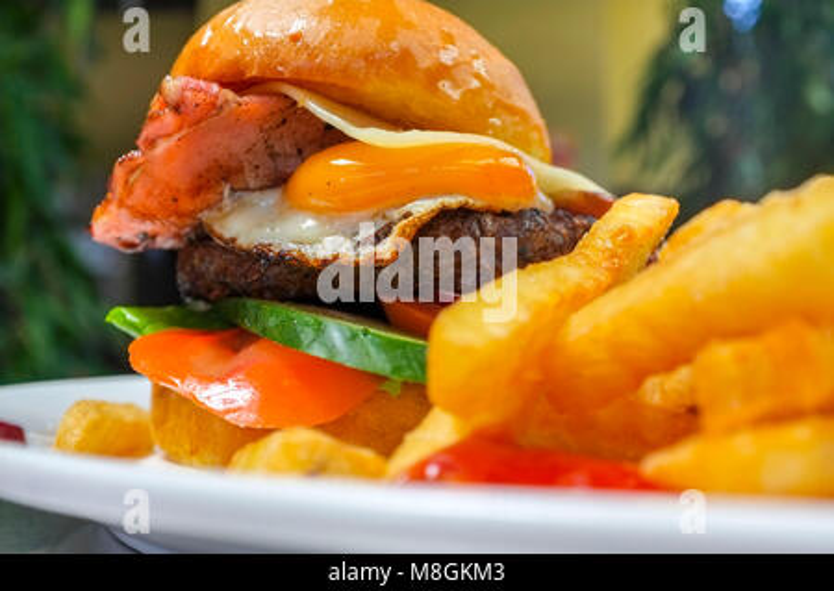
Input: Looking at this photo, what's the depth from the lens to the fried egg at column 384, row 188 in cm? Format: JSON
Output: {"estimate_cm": 34.0}
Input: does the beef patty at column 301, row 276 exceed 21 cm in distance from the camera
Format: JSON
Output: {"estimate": true}
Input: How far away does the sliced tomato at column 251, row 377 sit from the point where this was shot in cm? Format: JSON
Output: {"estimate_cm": 34.0}
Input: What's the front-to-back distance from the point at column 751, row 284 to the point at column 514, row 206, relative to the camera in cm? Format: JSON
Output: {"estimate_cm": 9.8}
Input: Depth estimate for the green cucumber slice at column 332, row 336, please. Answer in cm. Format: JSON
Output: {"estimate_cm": 33.5}
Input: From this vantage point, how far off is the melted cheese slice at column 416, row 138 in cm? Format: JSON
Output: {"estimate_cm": 34.0}
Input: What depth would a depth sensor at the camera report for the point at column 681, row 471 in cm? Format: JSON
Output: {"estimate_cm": 25.0}
